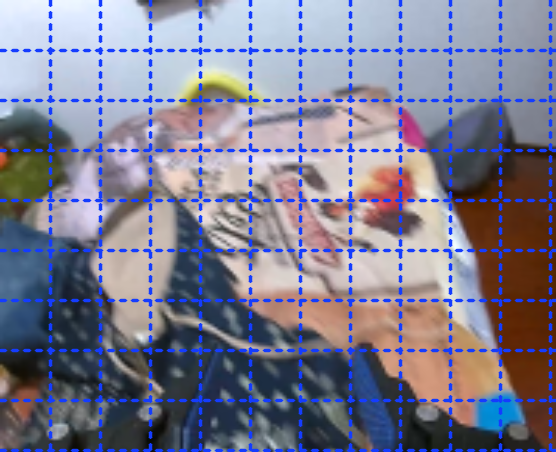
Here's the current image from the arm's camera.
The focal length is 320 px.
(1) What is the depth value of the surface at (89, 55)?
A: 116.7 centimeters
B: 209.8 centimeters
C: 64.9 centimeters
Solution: A
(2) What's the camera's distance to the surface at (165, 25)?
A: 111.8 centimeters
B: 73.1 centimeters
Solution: A
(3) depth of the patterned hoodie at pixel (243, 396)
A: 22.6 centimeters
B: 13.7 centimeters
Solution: A
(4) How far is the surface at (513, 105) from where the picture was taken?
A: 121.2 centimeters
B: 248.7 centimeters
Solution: A
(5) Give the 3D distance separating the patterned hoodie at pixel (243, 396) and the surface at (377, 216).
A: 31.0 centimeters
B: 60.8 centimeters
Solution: A
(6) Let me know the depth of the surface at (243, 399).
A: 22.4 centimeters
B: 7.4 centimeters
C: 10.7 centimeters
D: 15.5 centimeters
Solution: A
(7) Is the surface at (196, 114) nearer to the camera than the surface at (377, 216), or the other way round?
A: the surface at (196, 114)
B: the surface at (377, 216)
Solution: B
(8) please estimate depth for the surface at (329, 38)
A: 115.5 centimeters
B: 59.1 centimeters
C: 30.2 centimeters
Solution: A
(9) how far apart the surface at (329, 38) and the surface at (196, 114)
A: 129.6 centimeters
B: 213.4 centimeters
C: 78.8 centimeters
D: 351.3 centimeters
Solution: C
